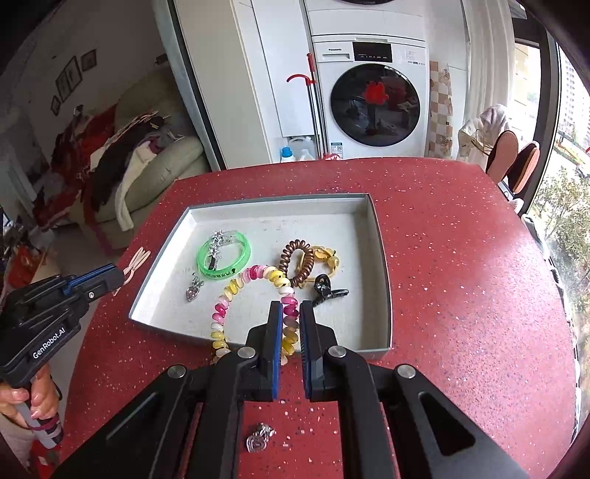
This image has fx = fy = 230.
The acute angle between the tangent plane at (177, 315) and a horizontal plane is 2 degrees.
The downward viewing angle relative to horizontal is 45 degrees.
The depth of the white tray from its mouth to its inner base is 27 millimeters.
